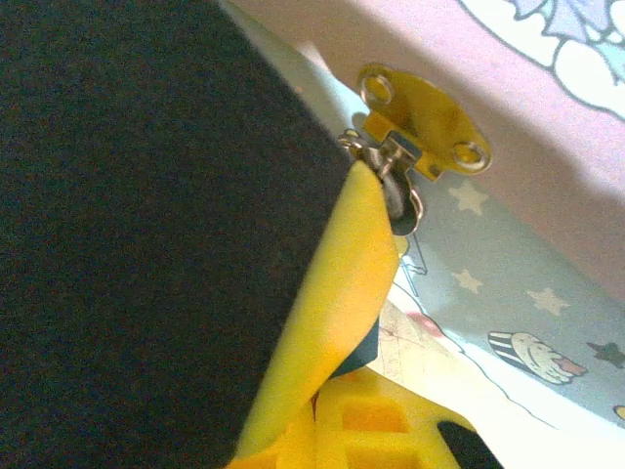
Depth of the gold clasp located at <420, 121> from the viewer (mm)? ~63mm
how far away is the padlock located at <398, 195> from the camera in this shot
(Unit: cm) ~7.4cm
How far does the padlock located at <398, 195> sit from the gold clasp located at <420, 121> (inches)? ~0.6in
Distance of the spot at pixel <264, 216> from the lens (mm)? ~38mm
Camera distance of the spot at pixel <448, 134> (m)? ~0.061m
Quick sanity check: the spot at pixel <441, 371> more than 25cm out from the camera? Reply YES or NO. NO
